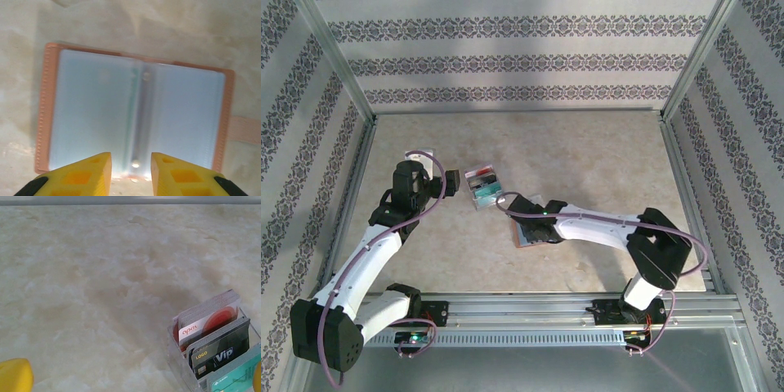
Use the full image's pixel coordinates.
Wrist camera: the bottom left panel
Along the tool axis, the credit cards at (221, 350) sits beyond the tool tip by 14 centimetres.
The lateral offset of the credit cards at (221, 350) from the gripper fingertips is 9 centimetres to the right.
